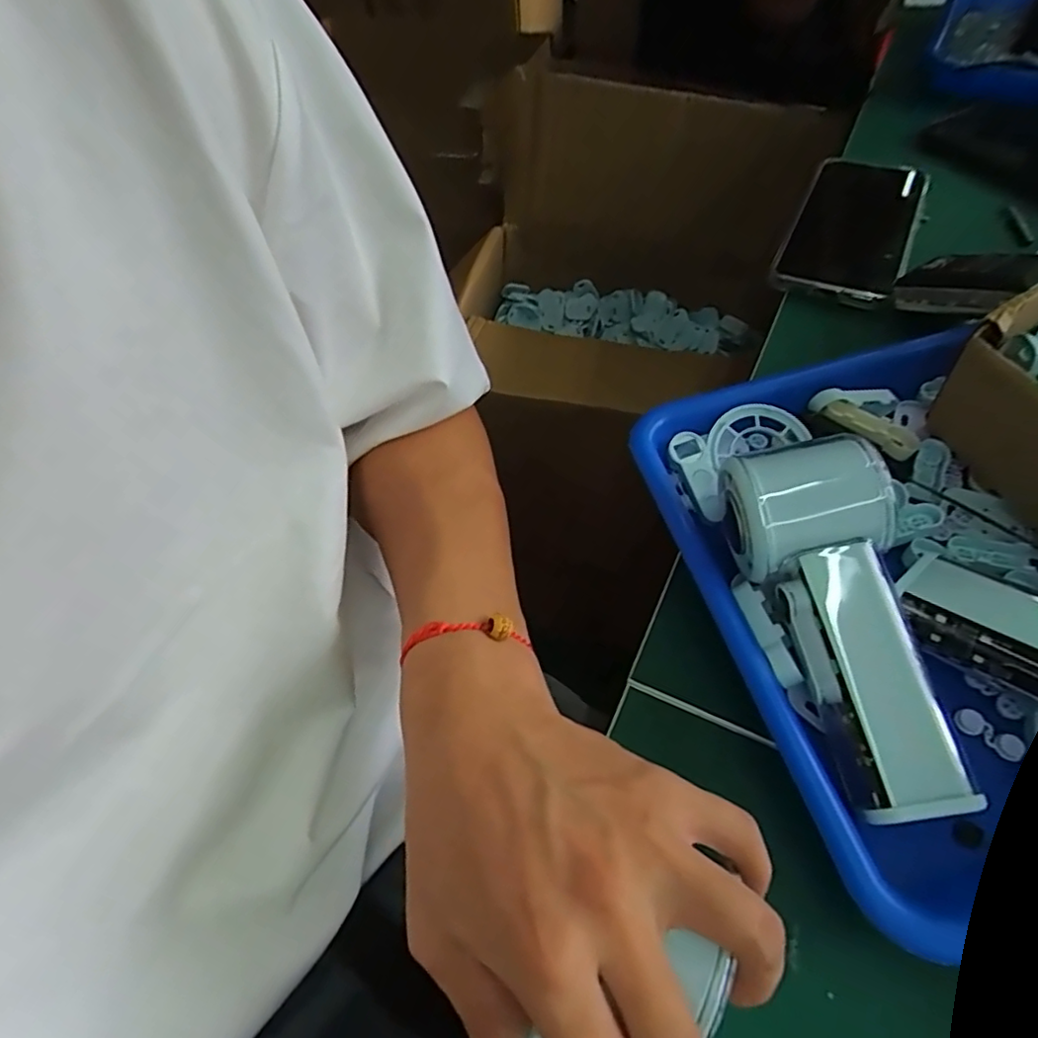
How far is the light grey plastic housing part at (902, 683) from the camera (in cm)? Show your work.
Opposite edges: (859, 542), (928, 819)
True size ≈ 11.0 cm
Apparent size = √((928 − 859)² + (819 − 542)²) = 285 px
Focal length ≈ 610 px
Depth = focal length × true size / apparent size = 610 × 11.0 / 285 = 23.5 cm
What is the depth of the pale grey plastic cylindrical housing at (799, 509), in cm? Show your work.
Opposite edges: (723, 527), (893, 480)
True size ≈ 7.7 cm
Apparent size = √((893 − 723)² + (527 − 480)²) = 176 px
Depth = focal length × true size / apparent size = 610 × 7.7 / 176 = 26.7 cm
